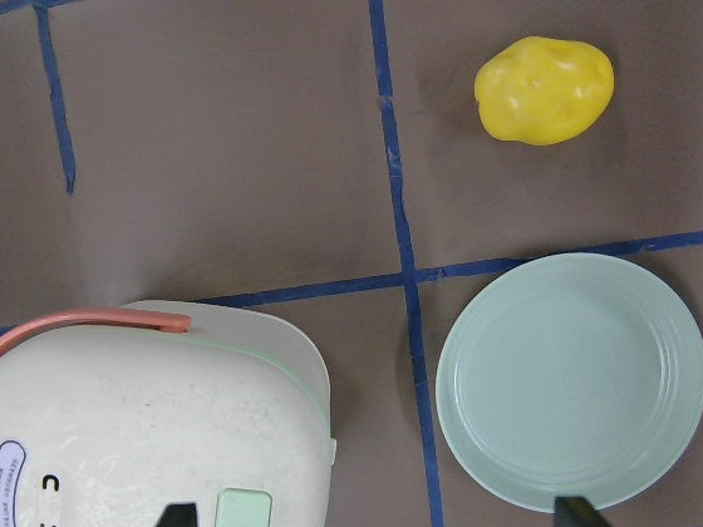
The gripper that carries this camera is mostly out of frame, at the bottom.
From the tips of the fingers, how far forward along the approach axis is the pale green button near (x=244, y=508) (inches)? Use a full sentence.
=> Projected onto the approach axis, the distance from the fingertips to the pale green button near (x=244, y=508) comes to 4.6 in.
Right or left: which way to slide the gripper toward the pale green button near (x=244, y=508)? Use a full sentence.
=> For alignment with the pale green button near (x=244, y=508), the direction of travel is left.
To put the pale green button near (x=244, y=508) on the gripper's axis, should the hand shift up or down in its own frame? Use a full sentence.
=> In gripper coordinates, the vertical direction toward the pale green button near (x=244, y=508) is down.
